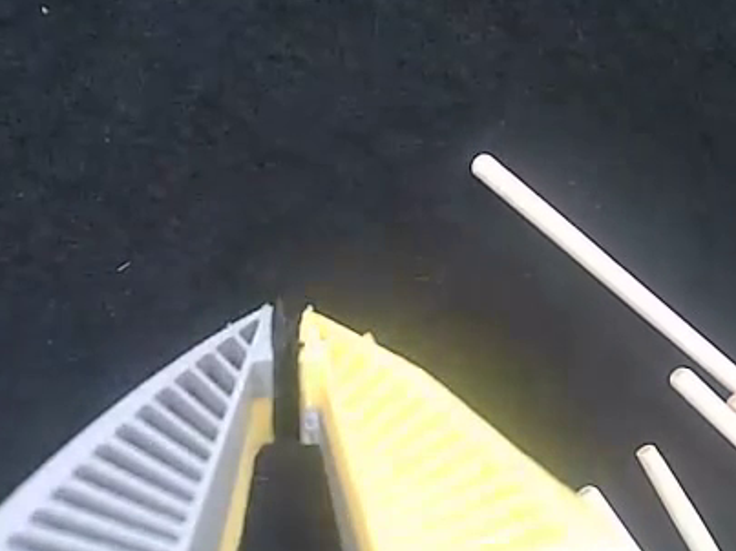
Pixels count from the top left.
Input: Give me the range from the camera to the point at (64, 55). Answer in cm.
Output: 17.3 centimeters.
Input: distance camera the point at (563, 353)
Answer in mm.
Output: 195 millimeters.
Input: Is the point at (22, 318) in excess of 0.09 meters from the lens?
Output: Yes.
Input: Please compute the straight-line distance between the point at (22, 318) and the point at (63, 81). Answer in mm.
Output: 50 millimeters.
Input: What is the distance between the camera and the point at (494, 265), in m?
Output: 0.193 meters.
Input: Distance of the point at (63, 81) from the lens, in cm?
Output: 17.2 centimeters.
